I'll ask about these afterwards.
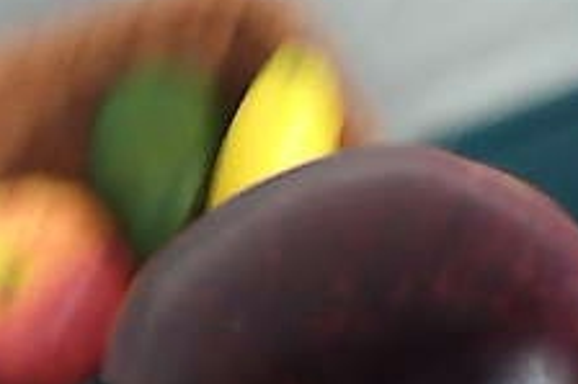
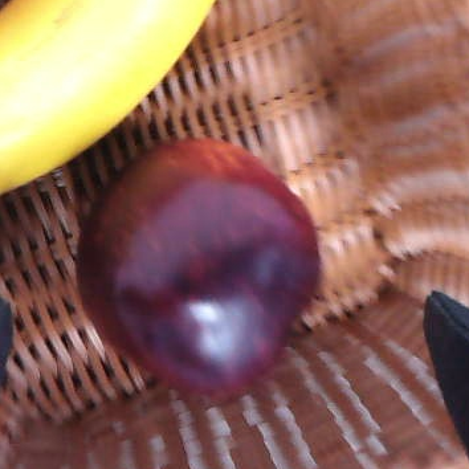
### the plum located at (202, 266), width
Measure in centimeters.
About 5.6 cm.

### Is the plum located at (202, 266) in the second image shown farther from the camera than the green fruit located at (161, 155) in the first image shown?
Nope.

